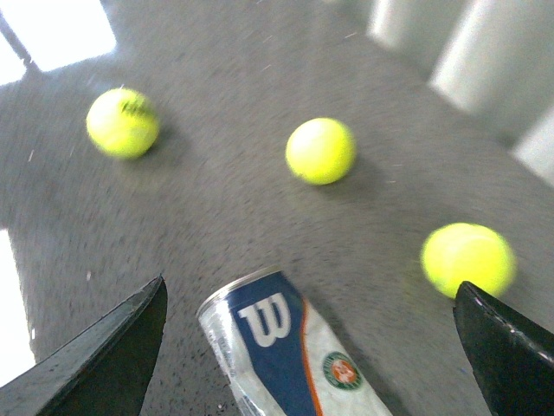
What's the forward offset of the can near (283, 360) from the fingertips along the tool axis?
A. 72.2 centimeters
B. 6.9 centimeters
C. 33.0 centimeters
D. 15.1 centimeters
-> B
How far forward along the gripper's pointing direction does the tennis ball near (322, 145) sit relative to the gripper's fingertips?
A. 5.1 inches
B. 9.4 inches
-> B
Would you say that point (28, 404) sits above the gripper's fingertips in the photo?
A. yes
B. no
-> B
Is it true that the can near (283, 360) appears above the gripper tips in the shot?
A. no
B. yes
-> A
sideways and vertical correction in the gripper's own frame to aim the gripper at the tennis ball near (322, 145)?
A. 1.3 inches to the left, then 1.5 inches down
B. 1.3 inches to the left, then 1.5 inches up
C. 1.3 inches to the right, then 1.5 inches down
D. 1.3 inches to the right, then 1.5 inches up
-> C
